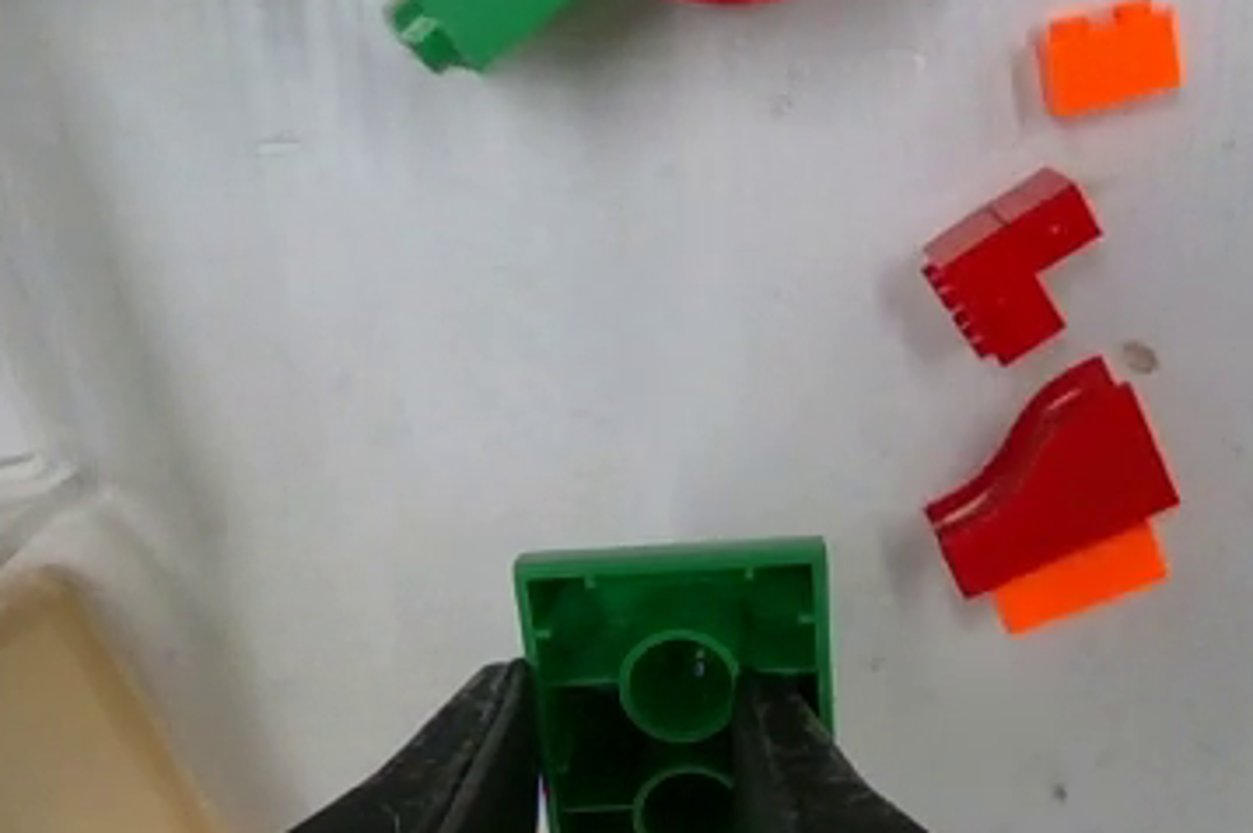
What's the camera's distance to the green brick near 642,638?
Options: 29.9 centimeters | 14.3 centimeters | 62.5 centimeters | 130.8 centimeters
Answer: 14.3 centimeters
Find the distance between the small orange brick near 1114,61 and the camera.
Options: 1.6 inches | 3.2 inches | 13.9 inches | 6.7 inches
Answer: 6.7 inches
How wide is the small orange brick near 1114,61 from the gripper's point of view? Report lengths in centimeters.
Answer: 1.1 centimeters
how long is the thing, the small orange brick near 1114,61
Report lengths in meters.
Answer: 0.017 meters
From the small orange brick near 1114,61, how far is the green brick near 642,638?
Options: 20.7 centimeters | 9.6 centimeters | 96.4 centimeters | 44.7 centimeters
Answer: 9.6 centimeters
